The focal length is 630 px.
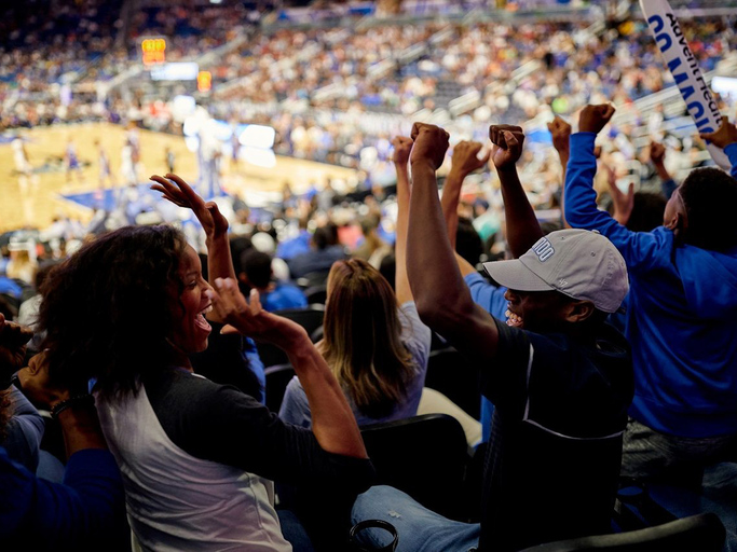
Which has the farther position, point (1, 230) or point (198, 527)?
point (1, 230)

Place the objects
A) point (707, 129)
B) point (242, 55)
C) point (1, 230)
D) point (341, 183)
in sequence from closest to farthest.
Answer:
point (707, 129)
point (1, 230)
point (341, 183)
point (242, 55)

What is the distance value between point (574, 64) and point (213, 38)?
22.6m

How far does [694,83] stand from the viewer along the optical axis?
277 centimetres

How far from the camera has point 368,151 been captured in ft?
61.5

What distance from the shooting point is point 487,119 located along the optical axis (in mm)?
19153

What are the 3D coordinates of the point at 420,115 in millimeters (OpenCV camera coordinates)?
(1734, -5353, 20855)

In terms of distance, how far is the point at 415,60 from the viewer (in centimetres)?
2679

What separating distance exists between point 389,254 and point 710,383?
7.76 ft

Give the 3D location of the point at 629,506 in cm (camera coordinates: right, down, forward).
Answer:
(82, 72, 194)

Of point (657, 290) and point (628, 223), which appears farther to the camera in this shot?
point (628, 223)

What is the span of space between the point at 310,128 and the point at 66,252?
43.8 ft

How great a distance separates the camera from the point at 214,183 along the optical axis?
15382mm

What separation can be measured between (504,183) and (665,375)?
921 millimetres

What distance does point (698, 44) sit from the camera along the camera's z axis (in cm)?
1932

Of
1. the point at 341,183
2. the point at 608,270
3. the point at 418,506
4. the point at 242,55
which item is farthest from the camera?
the point at 242,55

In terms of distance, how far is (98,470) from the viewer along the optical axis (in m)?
1.29

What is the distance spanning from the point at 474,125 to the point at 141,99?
1712 cm

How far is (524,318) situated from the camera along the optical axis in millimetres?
1549

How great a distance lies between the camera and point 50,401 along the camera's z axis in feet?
4.57

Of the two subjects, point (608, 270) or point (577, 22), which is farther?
point (577, 22)

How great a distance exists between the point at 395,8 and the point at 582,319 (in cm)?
3292

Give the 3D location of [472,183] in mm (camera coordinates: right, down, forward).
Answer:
(2474, -2202, 14868)
